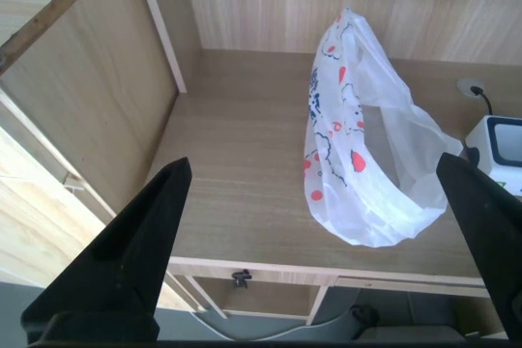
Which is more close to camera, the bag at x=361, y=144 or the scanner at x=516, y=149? The bag.
